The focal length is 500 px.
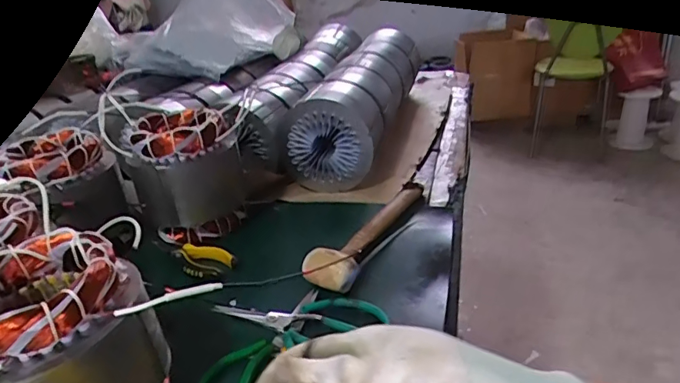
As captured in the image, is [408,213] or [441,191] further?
[441,191]

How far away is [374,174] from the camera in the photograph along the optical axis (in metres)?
0.835

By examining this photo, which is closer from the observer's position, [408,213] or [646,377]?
[408,213]

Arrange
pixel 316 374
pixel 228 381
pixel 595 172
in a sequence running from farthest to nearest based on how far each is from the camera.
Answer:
pixel 595 172 → pixel 228 381 → pixel 316 374

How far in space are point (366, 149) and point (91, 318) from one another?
0.500 meters

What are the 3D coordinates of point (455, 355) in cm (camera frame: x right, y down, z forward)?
(5.1, 7.2, 21.8)

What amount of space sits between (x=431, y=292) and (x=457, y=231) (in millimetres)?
166

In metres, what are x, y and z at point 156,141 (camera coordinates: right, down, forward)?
(-0.241, -0.066, 0.655)

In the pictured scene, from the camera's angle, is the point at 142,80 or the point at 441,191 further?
the point at 142,80

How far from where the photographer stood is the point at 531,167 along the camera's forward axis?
2.693 m

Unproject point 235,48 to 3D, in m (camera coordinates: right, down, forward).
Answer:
(-0.228, -0.313, 1.092)

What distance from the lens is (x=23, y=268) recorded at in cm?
43.5

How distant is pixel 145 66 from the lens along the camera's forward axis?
112.1 cm

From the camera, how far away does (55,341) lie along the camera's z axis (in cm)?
36.0

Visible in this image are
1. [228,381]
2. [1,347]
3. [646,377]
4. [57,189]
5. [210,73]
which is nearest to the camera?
[1,347]

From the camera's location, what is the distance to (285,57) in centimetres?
124.5

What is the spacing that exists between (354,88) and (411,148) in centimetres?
16.1

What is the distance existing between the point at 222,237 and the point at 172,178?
12.8 centimetres

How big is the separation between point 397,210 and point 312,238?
0.177 m

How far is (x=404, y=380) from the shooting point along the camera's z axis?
0.683 feet

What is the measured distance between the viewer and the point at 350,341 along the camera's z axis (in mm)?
237

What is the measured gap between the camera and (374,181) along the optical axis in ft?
2.756

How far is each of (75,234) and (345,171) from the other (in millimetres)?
461
